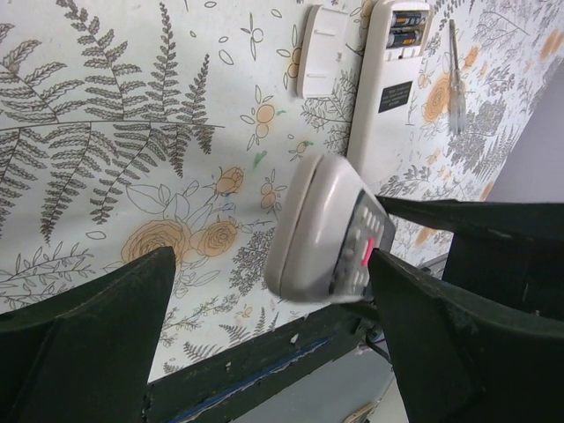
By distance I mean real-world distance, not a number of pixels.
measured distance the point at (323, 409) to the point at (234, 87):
58 cm.
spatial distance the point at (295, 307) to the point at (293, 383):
15 cm.
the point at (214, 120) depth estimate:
18 cm.
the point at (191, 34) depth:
15 cm.
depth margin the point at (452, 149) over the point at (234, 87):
23 cm.
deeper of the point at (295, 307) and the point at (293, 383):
The point at (293, 383).
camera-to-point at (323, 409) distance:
59 cm.
